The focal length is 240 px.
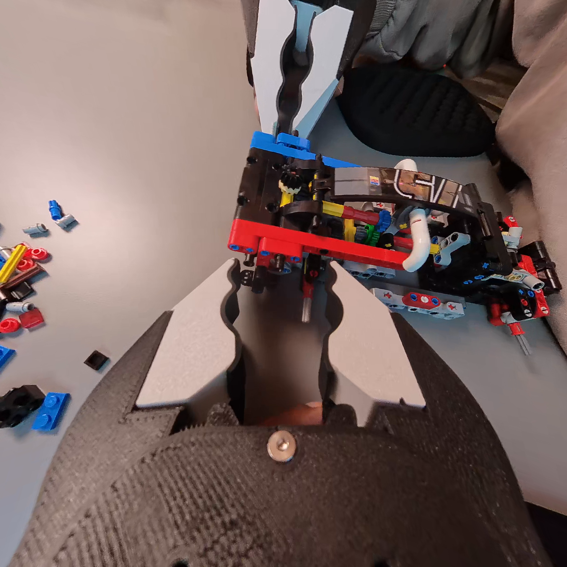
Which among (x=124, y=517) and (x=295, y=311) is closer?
(x=124, y=517)

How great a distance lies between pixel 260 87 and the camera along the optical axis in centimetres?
17.1

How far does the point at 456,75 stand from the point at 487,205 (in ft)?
1.002

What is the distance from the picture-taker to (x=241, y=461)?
0.157 ft

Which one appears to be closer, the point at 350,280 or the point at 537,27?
the point at 350,280

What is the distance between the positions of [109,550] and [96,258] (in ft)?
0.517

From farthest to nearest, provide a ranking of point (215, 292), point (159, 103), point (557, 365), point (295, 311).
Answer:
point (159, 103) > point (557, 365) > point (295, 311) > point (215, 292)

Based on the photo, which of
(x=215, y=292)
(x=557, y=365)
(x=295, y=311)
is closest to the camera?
(x=215, y=292)

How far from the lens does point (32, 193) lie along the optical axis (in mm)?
160

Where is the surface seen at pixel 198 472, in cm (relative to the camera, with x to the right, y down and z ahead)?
(-1.6, 3.7, 4.6)

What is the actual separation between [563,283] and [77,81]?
43.9 centimetres

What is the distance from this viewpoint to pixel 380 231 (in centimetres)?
14.7

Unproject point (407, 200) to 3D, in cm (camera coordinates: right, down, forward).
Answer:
(6.5, -4.4, 12.6)

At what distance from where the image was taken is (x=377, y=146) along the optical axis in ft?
0.803

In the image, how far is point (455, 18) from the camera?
0.826ft

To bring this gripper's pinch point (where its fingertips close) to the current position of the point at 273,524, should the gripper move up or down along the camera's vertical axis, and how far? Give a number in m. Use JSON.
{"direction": "down", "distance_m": 0.055}

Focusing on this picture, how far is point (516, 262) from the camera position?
0.522ft

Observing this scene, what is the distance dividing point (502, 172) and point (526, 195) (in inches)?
1.97

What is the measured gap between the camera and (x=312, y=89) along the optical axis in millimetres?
170

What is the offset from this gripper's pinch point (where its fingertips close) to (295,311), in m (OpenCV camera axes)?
(0.008, 0.034, 0.010)

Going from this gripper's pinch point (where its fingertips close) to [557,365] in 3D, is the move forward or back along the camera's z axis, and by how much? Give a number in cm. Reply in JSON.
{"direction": "forward", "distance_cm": 3.3}

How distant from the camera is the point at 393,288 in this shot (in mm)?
173

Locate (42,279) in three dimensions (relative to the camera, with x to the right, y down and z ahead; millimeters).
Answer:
(-143, -2, 141)

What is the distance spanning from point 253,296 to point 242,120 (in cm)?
17.8

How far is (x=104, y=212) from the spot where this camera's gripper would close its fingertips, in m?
0.130

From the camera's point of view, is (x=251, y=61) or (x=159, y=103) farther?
(x=159, y=103)

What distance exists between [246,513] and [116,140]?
0.820ft
